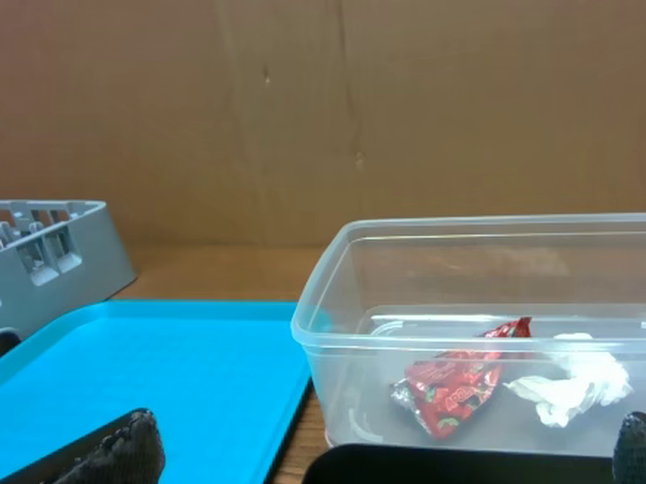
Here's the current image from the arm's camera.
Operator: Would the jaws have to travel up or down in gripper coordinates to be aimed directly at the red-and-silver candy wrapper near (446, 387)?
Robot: down
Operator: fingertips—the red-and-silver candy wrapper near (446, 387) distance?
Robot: around 0.192 m
